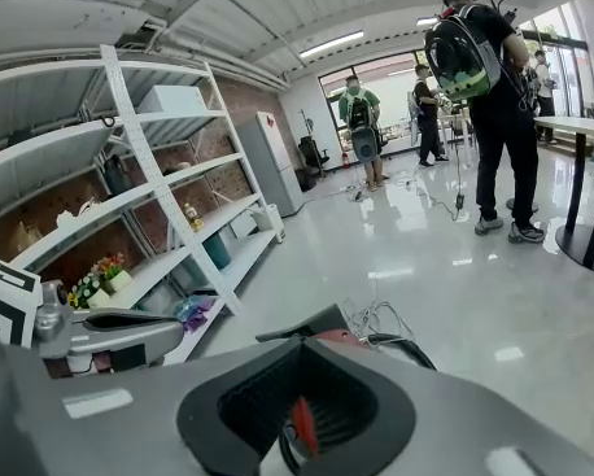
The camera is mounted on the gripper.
camera depth of pixel column 191, row 317 ... 1.07m
camera depth of pixel column 156, row 221 ... 1.54m
camera depth of pixel column 226, row 270 ... 1.59m
camera depth of pixel column 183, row 293 ... 1.56m
camera depth of pixel column 132, row 293 ... 0.78m
